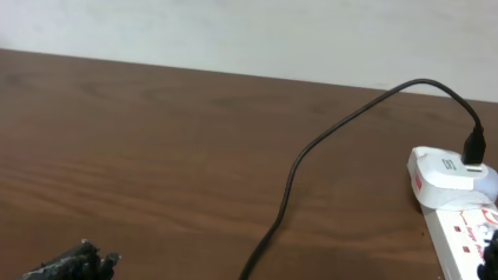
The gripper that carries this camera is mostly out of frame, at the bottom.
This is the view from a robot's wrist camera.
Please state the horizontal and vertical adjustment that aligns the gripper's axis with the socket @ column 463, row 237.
Right: 144 mm; down: 130 mm

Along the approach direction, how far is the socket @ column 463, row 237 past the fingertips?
173 mm

